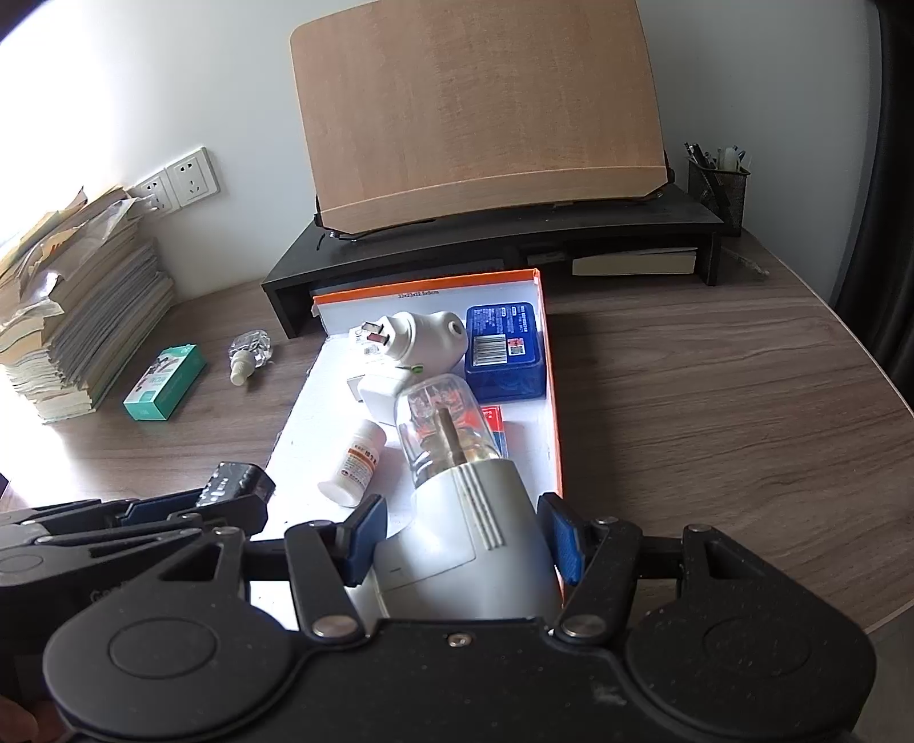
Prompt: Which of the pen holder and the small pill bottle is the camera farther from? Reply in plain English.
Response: The more distant is the pen holder.

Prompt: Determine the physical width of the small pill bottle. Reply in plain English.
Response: Maybe 24 mm.

